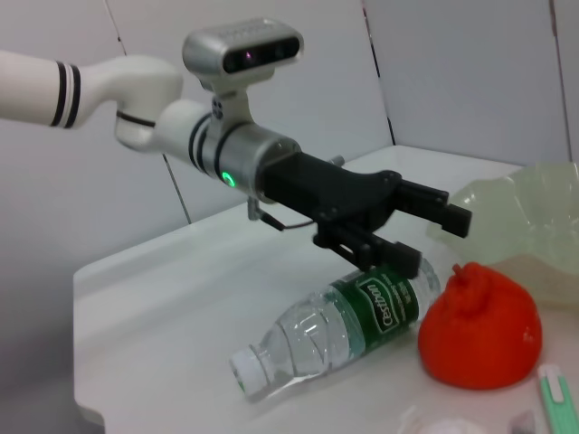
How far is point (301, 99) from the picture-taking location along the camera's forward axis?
921 mm

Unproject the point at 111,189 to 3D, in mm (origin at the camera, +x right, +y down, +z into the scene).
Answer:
(-283, -45, 849)

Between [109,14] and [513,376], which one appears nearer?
[513,376]

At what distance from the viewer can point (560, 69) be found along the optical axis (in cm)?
61.3

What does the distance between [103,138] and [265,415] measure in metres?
0.56

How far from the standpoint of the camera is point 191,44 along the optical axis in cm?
38.7

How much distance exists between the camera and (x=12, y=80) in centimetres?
44.2

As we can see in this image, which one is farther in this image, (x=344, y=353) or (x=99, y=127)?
(x=99, y=127)

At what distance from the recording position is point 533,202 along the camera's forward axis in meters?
0.55

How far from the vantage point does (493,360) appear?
13.88 inches

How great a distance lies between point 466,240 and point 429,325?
154 mm

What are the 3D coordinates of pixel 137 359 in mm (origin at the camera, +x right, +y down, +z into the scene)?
(-154, 138, 538)

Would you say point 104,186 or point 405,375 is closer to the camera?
point 405,375

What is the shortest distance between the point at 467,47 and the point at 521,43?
9.6cm

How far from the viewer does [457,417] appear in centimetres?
35.3

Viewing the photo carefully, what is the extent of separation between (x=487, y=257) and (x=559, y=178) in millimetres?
118

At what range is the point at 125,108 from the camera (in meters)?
0.49

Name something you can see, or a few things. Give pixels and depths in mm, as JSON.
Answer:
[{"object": "bottle", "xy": [344, 325], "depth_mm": 412}]
